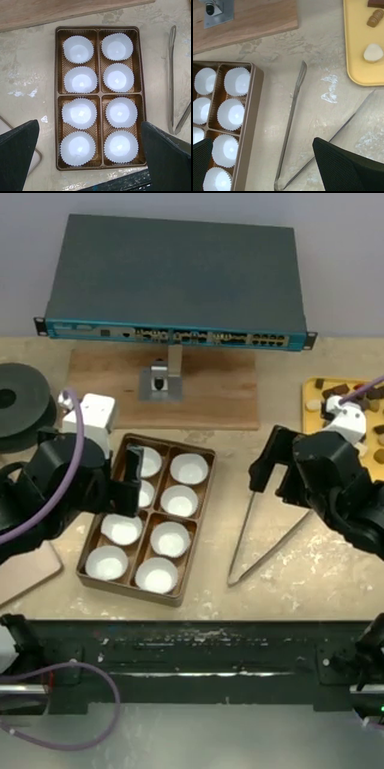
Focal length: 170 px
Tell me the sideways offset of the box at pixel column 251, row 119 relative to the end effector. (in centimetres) left by 3
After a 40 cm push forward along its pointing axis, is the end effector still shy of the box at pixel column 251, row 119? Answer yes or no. no
